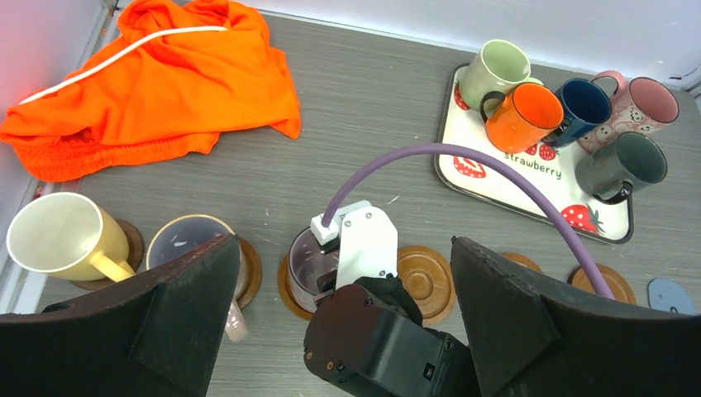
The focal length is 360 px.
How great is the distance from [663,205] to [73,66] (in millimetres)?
1011

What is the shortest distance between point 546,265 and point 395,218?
0.25 metres

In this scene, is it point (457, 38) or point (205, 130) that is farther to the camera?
point (457, 38)

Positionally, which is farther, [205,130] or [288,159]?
[288,159]

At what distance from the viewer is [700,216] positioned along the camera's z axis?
2.108 ft

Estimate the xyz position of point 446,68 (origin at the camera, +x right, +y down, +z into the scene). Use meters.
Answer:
(0.179, -0.246, 0.660)

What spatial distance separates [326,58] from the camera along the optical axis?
24.26 inches

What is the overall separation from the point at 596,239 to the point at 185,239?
2.004 feet

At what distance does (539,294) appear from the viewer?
8.5cm

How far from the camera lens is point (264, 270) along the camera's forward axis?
46.9cm

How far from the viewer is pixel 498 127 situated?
58.2 cm

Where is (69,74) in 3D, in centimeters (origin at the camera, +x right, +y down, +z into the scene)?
(-41.8, -18.8, 52.5)

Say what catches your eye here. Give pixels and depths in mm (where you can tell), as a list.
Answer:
- cream cup (58, 236): 386 mm
- brown coaster (285, 289)
- purple cable (464, 152)
- pearly pink cup (182, 234): 370 mm

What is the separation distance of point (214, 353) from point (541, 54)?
31.88 inches

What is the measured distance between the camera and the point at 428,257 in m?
0.51

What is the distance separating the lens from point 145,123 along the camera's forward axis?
1.583 ft

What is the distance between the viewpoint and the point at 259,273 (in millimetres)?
457

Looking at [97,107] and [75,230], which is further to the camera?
[97,107]
